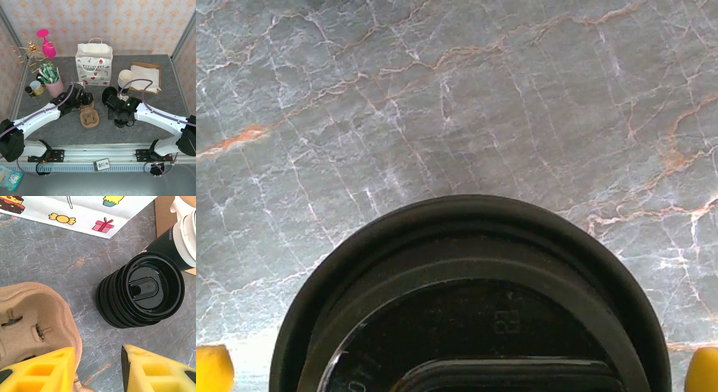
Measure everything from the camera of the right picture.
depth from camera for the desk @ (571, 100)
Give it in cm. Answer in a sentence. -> The depth of the desk @ (571, 100) is 20.2 cm.
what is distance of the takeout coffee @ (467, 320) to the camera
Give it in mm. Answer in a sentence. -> Seen from the camera, the takeout coffee @ (467, 320) lies at a depth of 83 mm.
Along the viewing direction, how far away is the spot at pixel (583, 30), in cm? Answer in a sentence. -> The spot at pixel (583, 30) has a depth from the camera of 20.0 cm.
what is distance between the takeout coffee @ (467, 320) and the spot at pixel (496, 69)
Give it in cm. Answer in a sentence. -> The 3D distance between the takeout coffee @ (467, 320) and the spot at pixel (496, 69) comes to 14.3 cm.
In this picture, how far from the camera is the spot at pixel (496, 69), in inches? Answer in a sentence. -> Looking through the camera, the spot at pixel (496, 69) is about 7.9 in away.
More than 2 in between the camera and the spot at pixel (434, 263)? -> Yep
